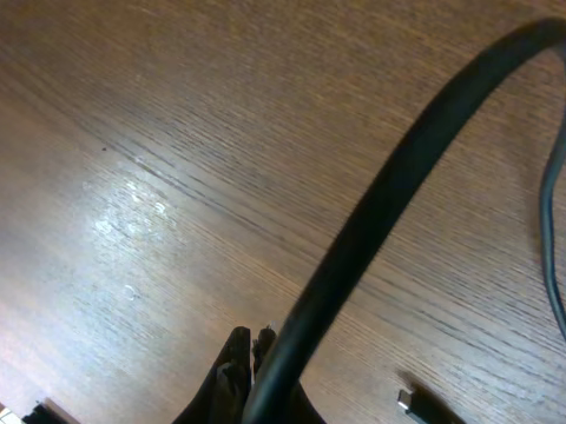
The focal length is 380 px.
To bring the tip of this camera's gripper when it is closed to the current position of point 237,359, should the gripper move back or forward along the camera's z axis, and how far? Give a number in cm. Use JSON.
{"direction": "back", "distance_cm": 2.1}

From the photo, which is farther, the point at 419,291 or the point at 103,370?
the point at 103,370

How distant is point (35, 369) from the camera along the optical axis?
36.6cm

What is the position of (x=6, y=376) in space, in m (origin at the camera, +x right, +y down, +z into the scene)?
(-0.302, 0.180, 0.399)

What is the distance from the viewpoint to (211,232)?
221 millimetres

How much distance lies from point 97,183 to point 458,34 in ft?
0.704

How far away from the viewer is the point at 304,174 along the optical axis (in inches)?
7.36

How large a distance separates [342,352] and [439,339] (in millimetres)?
52

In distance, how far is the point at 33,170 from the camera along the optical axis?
0.856 feet

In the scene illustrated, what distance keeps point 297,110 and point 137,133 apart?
0.098 m

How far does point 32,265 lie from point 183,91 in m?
0.218

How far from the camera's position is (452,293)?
0.593 ft

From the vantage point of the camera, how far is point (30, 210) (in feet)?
0.916

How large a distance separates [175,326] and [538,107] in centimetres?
23.8

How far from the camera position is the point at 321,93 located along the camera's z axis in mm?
170

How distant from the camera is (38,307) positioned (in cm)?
32.3

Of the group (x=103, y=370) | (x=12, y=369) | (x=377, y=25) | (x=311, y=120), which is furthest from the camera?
(x=12, y=369)

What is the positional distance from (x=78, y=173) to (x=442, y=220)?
0.722ft

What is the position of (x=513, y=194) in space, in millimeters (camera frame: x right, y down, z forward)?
(92, -7, 157)

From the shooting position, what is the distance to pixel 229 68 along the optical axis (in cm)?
18.2

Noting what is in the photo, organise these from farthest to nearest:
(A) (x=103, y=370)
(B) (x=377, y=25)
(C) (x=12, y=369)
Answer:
(C) (x=12, y=369)
(A) (x=103, y=370)
(B) (x=377, y=25)

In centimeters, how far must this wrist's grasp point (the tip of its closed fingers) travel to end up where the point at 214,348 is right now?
17.5

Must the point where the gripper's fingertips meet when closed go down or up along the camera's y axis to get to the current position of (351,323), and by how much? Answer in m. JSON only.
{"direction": "down", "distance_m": 0.026}

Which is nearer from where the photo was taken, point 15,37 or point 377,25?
point 377,25

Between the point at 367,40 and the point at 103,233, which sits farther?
the point at 103,233

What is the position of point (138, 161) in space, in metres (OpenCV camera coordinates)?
(-0.086, -0.030, 0.222)

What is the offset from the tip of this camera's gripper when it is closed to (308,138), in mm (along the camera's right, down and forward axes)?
(18, -68, 85)
